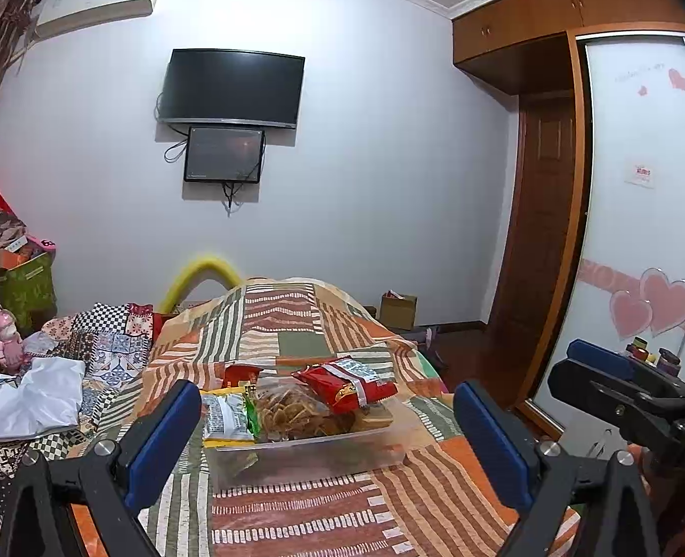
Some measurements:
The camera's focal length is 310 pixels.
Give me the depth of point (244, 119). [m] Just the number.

1.38

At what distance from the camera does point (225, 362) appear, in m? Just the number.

0.54

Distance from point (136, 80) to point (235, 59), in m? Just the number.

0.56

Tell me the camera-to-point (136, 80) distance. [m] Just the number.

1.14

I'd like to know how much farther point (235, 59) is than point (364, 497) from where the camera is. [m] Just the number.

0.96

